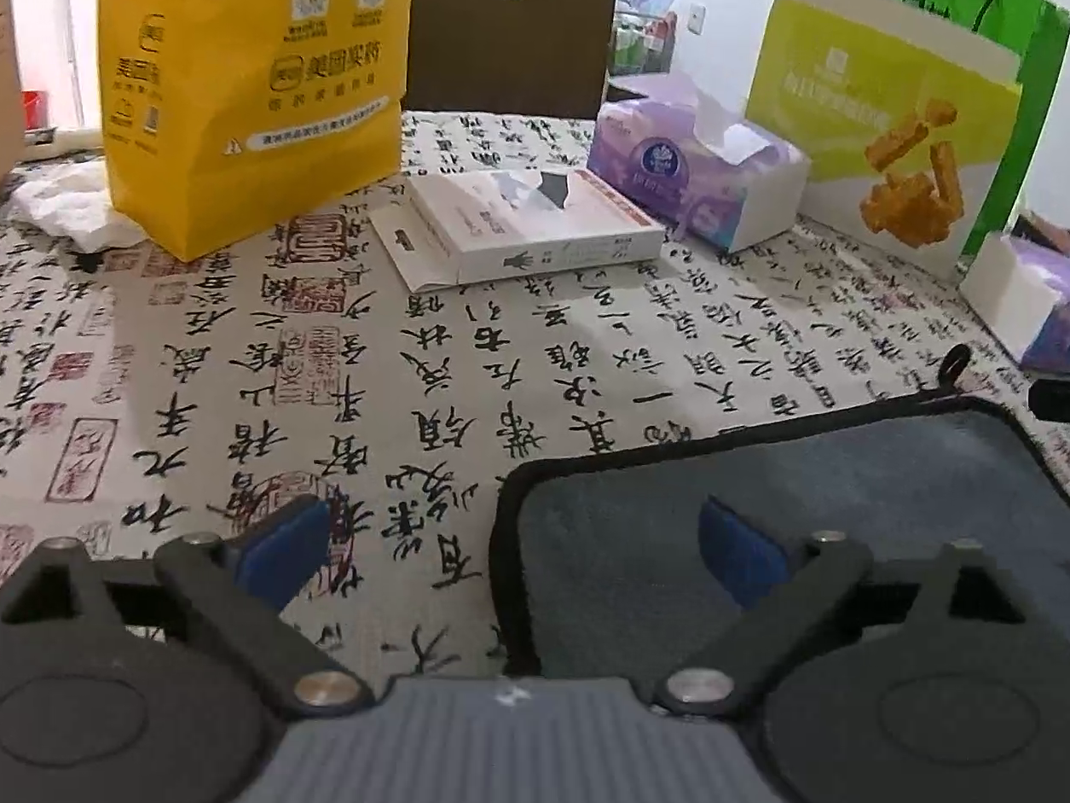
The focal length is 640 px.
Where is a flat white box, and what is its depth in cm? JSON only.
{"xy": [528, 226], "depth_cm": 34.3}
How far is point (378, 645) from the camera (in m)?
0.18
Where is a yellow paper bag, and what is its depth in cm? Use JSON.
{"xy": [263, 26], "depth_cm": 25.7}
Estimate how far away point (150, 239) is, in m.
0.33
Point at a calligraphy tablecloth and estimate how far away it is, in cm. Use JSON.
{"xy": [348, 358], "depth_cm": 27.6}
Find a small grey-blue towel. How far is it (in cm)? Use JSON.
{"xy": [886, 503], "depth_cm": 22.9}
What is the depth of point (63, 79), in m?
1.97
